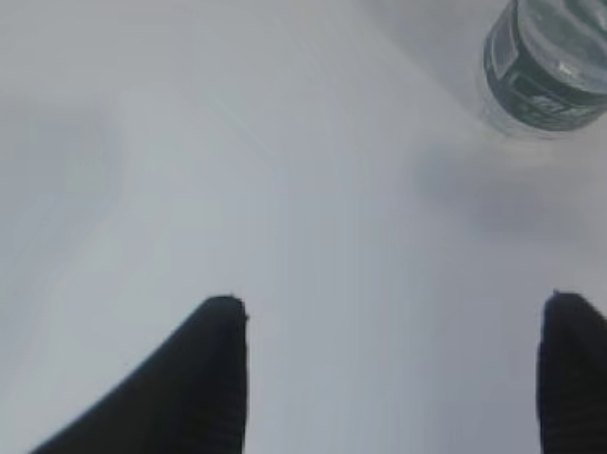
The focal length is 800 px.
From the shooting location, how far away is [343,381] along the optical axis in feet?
1.079

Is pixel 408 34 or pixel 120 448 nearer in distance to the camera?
pixel 120 448

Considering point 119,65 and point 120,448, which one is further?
point 119,65

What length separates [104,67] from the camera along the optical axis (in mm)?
346

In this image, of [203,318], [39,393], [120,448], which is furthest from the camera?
[39,393]

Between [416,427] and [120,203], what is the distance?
150 mm

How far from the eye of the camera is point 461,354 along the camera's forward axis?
1.088 ft

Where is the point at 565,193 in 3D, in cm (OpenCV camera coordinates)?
(11.5, -1.4, 34.3)

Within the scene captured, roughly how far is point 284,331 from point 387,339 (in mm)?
42

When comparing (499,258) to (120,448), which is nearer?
(120,448)

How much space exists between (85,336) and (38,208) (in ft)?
0.181

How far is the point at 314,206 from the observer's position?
0.339 metres

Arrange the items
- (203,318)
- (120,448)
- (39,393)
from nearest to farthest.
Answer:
(120,448) < (203,318) < (39,393)

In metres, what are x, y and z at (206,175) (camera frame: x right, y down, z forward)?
(-0.040, -0.022, 0.340)

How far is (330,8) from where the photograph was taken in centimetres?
35.3

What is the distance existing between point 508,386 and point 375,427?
0.187 feet

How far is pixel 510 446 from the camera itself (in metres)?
0.327

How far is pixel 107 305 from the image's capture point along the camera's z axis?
13.05 inches

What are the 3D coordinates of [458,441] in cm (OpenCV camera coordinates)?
(6.2, 8.5, 32.7)

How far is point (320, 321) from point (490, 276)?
0.244 feet

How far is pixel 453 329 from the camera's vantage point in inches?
13.11

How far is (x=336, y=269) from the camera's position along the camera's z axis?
13.20 inches

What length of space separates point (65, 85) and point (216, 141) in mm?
67
